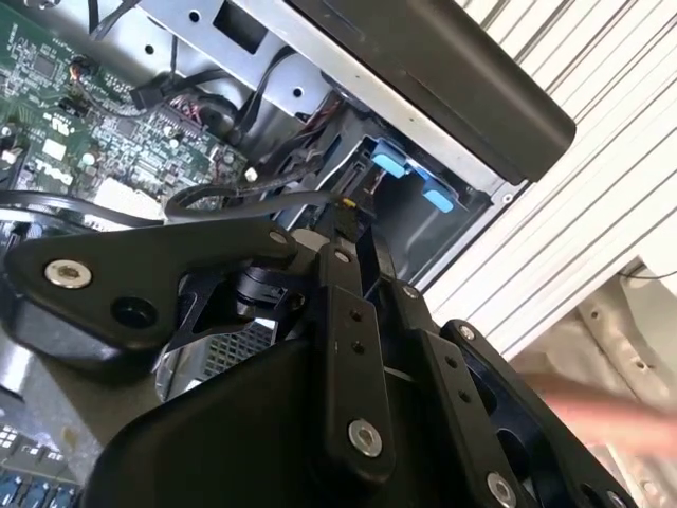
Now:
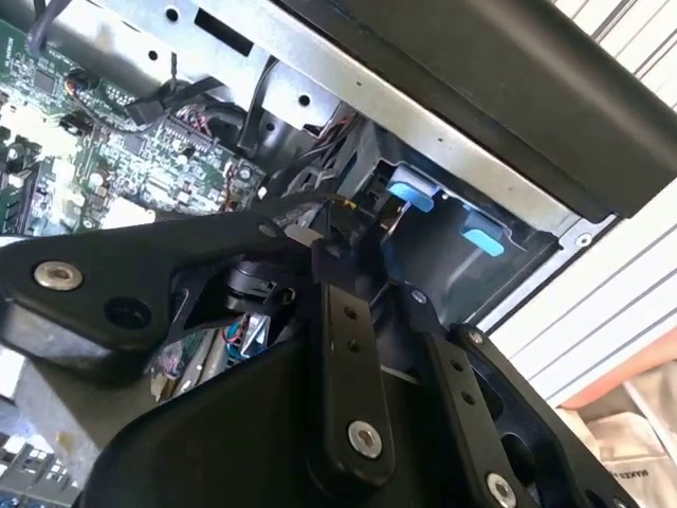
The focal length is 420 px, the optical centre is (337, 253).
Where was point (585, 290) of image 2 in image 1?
[512, 269]
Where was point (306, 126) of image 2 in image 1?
[297, 114]
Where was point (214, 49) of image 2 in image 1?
[225, 46]
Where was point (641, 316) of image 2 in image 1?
[556, 292]
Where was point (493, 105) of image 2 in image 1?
[447, 97]
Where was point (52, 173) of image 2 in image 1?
[42, 152]
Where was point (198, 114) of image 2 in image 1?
[191, 103]
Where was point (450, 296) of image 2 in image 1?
[409, 253]
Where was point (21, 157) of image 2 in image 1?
[13, 135]
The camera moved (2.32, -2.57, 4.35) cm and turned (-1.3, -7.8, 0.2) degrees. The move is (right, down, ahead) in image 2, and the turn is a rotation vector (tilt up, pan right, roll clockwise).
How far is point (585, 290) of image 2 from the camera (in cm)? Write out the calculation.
Match in image 1: (512, 269)
Lens distortion: small
Corrected for the turn = (512, 269) rotated by (1.3, 7.8, -0.2) degrees = (584, 259)
Shift in y = 259 - 290 = -31 px
Pixels from centre = 259 - 253 = 6 px
Depth = (focal length * move down - pixels from centre * move ahead) / shift = (420 * (-2.57) - 6 * 4.35) / (-31) = (-1079.4 - 26.1) / (-31) = -1105.5 / (-31) = 35.7 cm
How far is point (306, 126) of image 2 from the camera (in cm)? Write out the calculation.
Match in image 1: (297, 114)
Lens distortion: small
Corrected for the turn = (297, 114) rotated by (1.3, 7.8, -0.2) degrees = (354, 104)
Shift in x = 354 - 306 = 48 px
Pixels from centre = 354 - 337 = 17 px
Depth = (focal length * move right - pixels from centre * move ahead) / shift = (420 * 2.32 - 17 * 4.35) / 48 = (974.4 - 73.95) / 48 = 900.45 / 48 = 18.8 cm
